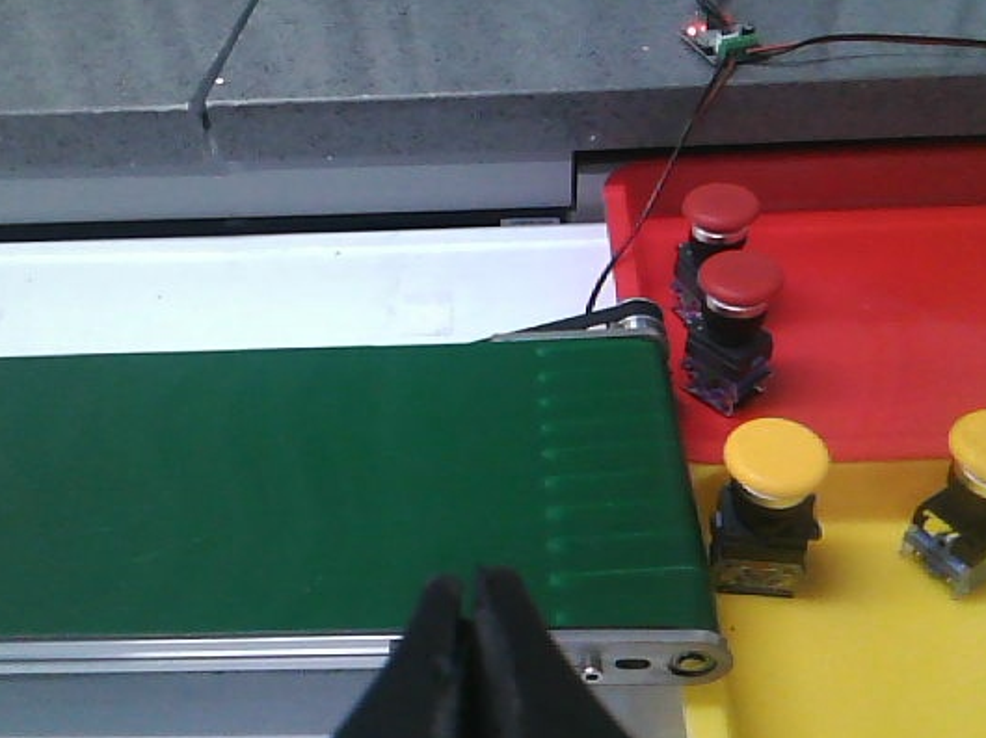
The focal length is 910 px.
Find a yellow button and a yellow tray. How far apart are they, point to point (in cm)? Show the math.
Yellow button: at (774, 458), depth ≈ 34.0 cm
Yellow tray: at (886, 722), depth ≈ 34.1 cm
Offset across the image ≈ 10.6 cm
Depth offset = 34.1 − 34.0 = 0.1 cm
Distance = √(offset across the image² + depth offset²) = √(10.6² + 0.1²) = 10.6 cm
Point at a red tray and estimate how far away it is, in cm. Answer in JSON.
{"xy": [919, 313], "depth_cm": 50.1}
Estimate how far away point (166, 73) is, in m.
0.57
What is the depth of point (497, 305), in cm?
54.1
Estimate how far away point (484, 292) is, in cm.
55.1
